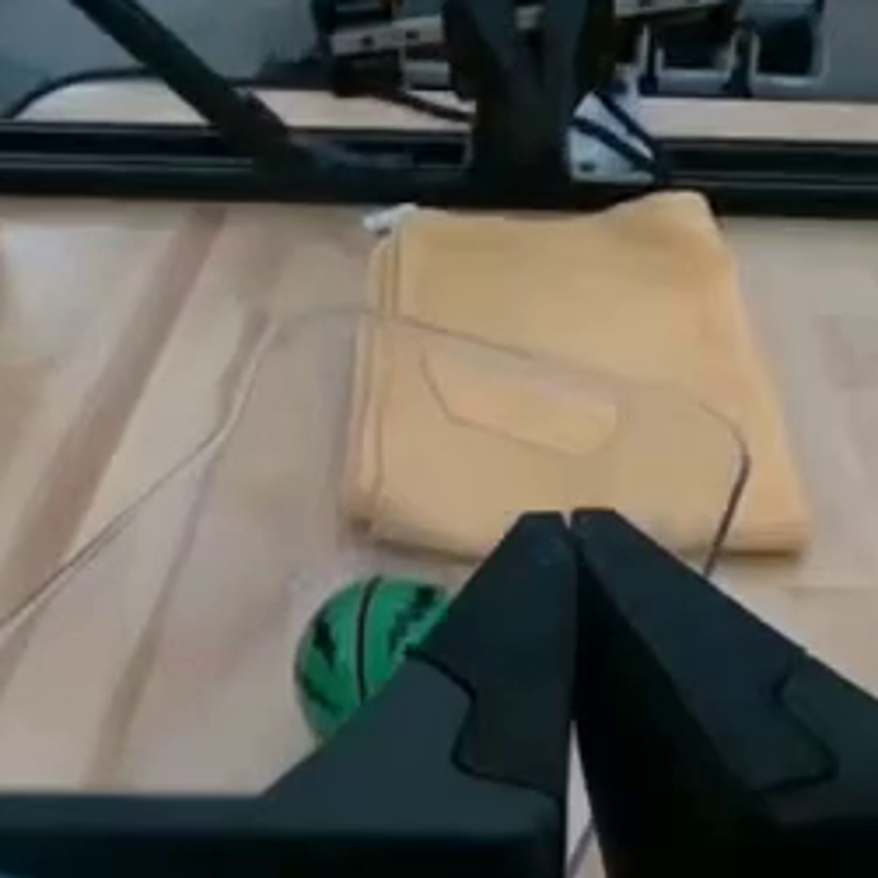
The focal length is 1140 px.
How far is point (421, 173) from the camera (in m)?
0.674
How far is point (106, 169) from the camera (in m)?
0.691
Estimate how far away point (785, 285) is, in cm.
61.3
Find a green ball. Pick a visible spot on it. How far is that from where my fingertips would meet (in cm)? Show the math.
Where the fingertips would meet: pixel (563, 555), depth: about 10.9 cm
Green ball: pixel (383, 613), depth: about 34.2 cm
Ahead = object depth - fingertip depth = 34.2 - 10.9 = 23.3 cm
Right of the fingertips: about -3.2 cm
Down from the fingertips: about 5.8 cm
Total distance = sqrt(ahead^2 + right^2 + down^2) = sqrt(23.3^2 + (-3.2)^2 + 5.8^2) = 24.2 cm
